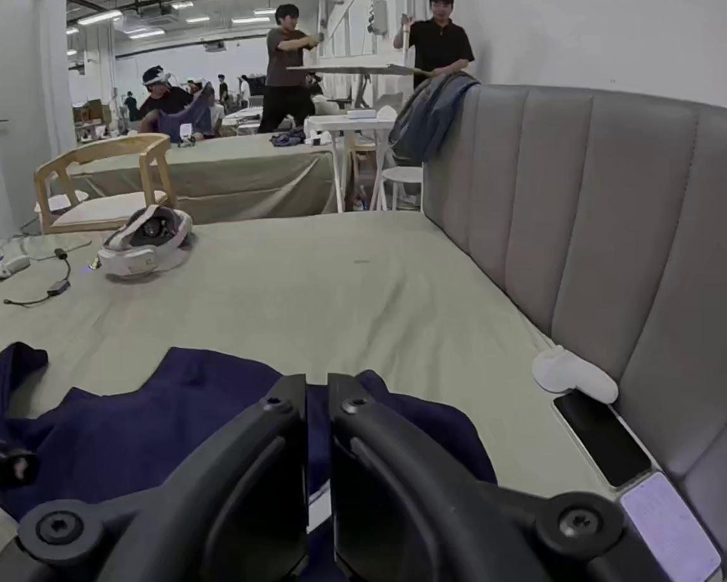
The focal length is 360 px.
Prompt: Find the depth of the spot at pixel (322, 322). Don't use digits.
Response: two feet

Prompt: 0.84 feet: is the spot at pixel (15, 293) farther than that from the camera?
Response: yes

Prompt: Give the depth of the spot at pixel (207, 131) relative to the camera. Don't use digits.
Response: nine feet

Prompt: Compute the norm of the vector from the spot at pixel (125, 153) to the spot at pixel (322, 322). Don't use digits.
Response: five feet

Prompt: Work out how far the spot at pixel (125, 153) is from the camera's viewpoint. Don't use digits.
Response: four feet

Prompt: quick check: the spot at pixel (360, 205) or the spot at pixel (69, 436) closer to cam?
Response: the spot at pixel (69, 436)

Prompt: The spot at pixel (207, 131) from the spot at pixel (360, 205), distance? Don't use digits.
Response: six feet

